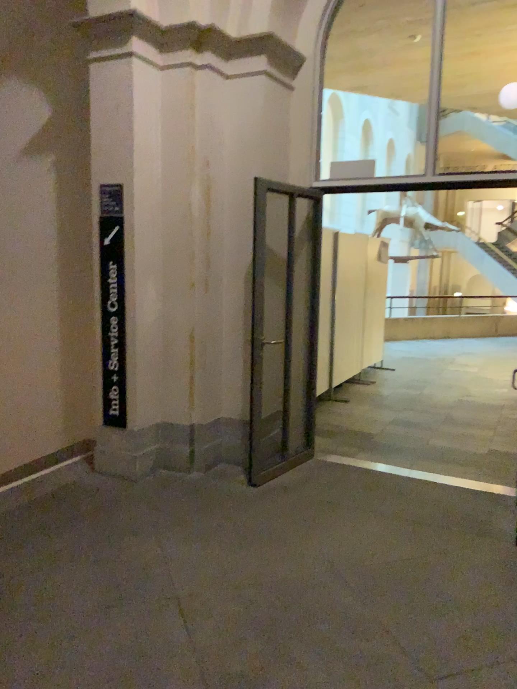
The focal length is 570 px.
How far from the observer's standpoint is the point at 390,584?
286 cm

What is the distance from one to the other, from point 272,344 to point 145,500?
1.56m

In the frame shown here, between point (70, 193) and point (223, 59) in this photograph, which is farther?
point (70, 193)

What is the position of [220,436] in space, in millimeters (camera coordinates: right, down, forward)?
(-298, 720, 4414)

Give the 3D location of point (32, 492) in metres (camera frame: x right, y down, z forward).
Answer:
(-1.51, 1.00, 3.81)

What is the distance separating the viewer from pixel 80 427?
189 inches

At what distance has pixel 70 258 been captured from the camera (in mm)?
4629

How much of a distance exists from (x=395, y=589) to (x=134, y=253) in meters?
2.74

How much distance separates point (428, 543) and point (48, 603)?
2039mm

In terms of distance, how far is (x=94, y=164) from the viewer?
12.8 feet

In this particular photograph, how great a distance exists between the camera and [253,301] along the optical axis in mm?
4418

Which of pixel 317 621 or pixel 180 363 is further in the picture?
pixel 180 363

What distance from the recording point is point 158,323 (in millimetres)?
4176

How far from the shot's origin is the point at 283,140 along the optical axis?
4.33m

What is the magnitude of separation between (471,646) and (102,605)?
5.35ft

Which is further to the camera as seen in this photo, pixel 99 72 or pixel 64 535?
pixel 99 72

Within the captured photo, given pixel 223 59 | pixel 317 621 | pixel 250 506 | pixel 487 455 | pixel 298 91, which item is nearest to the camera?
pixel 317 621

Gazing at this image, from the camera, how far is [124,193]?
397 cm

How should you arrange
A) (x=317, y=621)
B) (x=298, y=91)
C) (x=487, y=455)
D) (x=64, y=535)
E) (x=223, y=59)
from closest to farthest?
(x=317, y=621), (x=64, y=535), (x=223, y=59), (x=298, y=91), (x=487, y=455)

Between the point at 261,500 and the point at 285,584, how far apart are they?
1.01m

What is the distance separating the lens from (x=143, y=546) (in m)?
3.17

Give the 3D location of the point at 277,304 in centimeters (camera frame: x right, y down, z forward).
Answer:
(14, -30, 455)

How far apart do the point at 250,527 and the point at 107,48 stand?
3.22 m
